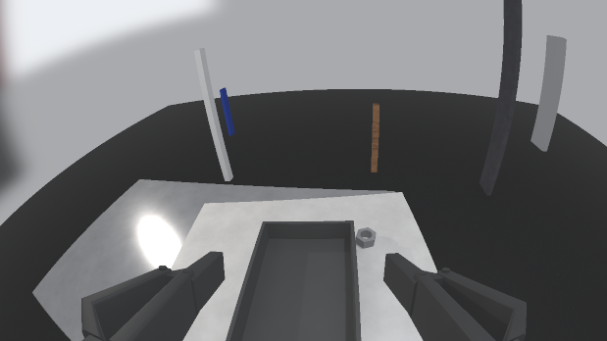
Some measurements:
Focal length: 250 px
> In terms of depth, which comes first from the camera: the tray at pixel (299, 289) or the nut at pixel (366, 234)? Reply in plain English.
That would be the tray.
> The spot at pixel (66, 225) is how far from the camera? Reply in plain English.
Roughly 149.9 cm.
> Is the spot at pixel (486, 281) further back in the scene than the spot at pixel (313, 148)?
no
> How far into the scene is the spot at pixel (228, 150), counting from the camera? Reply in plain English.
Depth: 245.6 cm.
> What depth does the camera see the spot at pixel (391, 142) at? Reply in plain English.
About 225.3 cm from the camera.
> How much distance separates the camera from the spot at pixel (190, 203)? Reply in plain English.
56.1 cm or so.
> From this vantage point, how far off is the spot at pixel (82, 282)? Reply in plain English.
Roughly 33.1 cm from the viewpoint.
